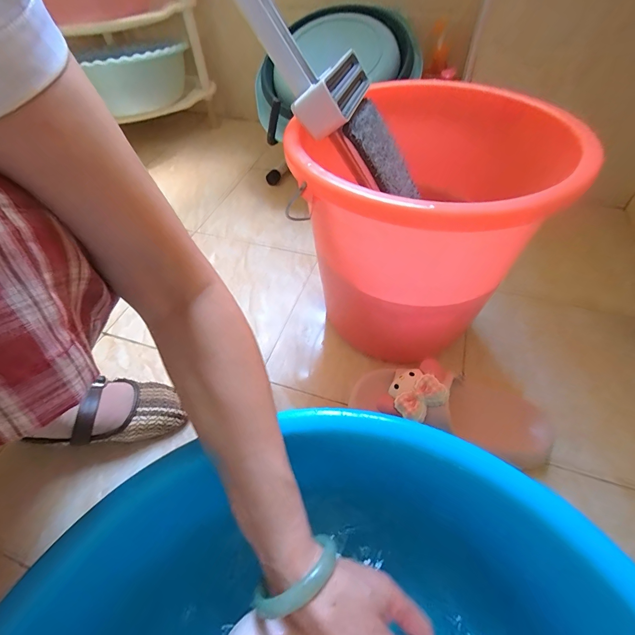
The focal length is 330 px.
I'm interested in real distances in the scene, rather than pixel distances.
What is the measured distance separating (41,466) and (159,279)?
1.356 ft

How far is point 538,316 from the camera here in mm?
581

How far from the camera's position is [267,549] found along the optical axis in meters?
0.234

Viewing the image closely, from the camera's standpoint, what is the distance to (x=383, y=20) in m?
0.721

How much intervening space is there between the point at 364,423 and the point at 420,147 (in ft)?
1.620

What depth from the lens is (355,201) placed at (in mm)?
291

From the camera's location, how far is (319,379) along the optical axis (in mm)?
579

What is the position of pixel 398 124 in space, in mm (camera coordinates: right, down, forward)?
(141, -338, 580)

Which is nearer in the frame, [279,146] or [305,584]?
[305,584]

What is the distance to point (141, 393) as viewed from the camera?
472 mm

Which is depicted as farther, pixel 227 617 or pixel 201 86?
pixel 201 86

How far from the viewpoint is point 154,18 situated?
845mm

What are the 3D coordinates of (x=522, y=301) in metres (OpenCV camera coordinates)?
(0.365, -0.029, 0.593)

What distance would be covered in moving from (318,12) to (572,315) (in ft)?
3.035

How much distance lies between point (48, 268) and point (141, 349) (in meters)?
0.458

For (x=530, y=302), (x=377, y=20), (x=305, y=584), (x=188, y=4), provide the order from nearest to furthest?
(x=305, y=584) < (x=530, y=302) < (x=377, y=20) < (x=188, y=4)

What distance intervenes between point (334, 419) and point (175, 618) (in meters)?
0.215

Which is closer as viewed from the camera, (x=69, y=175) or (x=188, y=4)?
(x=69, y=175)

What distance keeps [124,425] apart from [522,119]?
0.631m

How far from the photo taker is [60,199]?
16.4 cm

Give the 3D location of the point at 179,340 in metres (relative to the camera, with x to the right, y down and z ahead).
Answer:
(-0.101, 0.017, 0.244)

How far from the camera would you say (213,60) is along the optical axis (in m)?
1.036

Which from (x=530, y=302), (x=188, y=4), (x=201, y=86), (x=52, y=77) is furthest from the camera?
(x=201, y=86)
